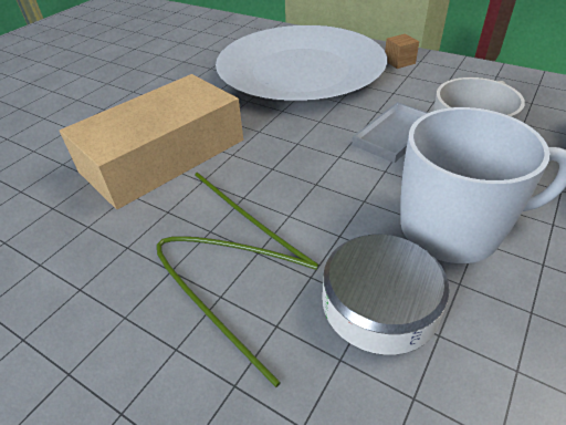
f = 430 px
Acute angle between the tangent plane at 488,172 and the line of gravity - 5 deg
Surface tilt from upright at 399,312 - 90 deg
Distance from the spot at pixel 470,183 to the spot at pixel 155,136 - 0.27 metres
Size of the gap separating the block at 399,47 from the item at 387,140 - 0.11 metres
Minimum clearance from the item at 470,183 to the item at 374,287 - 0.02 metres
